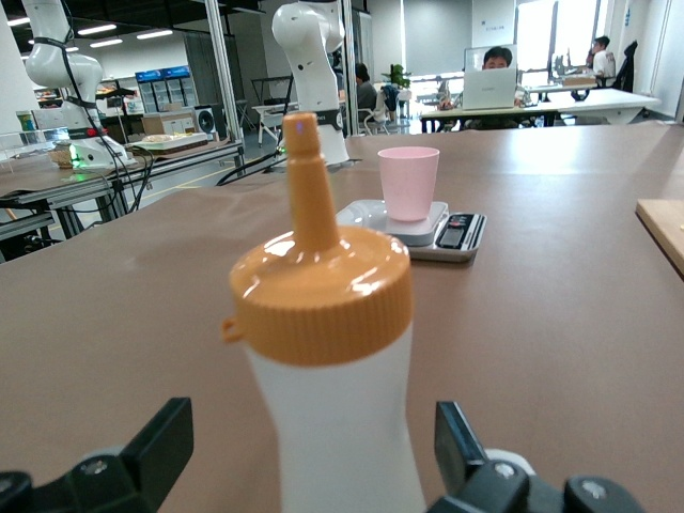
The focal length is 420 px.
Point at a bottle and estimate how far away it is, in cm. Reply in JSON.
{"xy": [324, 296], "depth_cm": 10.1}
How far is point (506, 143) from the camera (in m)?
1.273
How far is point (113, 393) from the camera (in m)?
0.318
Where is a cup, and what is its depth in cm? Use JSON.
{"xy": [407, 166], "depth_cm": 48.5}
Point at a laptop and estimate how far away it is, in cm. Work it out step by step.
Location: (487, 88)
Edges: (464, 90), (515, 87)
Size in pixels = sqrt((515 - 464)**2 + (90 - 87)**2) = 51 px
Physical size ~ 30.5 cm
Distance from the camera = focal length * physical size / size in pixels = 420 * 30.5 / 51 = 251.2 cm
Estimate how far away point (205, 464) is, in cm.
25.0
